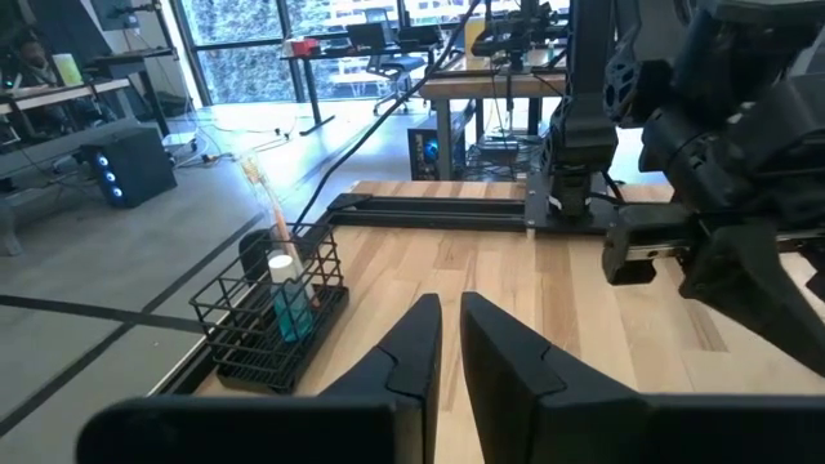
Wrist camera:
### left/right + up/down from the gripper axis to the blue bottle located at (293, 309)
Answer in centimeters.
Go 12.8 centimeters left and 14.8 centimeters down.

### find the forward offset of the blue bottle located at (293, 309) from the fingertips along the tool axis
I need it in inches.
Estimated 10.0 inches.

